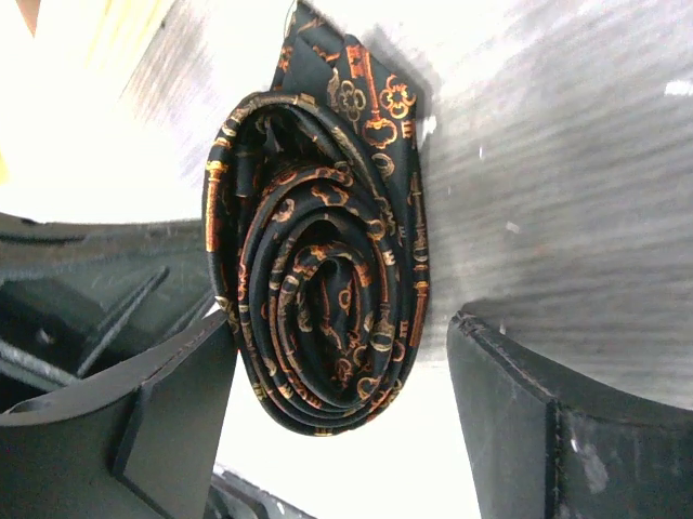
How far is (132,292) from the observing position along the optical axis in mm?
172

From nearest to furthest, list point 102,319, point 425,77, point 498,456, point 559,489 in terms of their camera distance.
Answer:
1. point 559,489
2. point 498,456
3. point 425,77
4. point 102,319

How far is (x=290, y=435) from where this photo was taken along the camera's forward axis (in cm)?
27.5

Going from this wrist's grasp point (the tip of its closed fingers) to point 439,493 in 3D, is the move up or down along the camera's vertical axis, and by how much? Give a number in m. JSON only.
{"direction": "down", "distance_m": 0.075}

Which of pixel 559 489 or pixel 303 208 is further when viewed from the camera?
pixel 303 208

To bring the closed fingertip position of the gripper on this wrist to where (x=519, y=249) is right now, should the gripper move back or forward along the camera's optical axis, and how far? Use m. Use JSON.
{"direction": "back", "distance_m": 0.026}

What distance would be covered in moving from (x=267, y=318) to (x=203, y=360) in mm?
26

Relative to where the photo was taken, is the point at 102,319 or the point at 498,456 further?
the point at 102,319

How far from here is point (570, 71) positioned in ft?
0.326

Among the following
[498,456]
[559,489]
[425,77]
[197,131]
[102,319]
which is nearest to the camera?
[559,489]

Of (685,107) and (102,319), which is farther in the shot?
(102,319)

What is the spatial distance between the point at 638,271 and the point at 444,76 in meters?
0.067

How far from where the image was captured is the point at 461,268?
0.458 ft

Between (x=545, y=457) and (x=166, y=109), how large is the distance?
23.7cm

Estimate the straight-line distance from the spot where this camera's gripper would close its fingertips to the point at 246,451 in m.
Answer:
0.244

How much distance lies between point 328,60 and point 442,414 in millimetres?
126

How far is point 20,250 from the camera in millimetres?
157

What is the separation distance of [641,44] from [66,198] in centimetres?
50.9

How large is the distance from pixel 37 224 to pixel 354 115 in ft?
0.419

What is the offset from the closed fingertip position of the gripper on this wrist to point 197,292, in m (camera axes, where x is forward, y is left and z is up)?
(0.033, 0.056, 0.007)

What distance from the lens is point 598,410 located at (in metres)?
0.069

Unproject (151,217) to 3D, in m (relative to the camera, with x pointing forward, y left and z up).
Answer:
(0.317, 0.132, 0.028)

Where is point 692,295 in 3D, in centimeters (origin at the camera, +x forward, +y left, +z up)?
(9.7, -7.3, -0.8)

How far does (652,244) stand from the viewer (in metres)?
0.099

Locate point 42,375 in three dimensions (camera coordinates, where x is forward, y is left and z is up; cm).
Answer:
(15.4, 10.1, -3.9)

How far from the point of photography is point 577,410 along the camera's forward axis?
0.070 m

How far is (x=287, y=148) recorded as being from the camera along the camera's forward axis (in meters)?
0.141
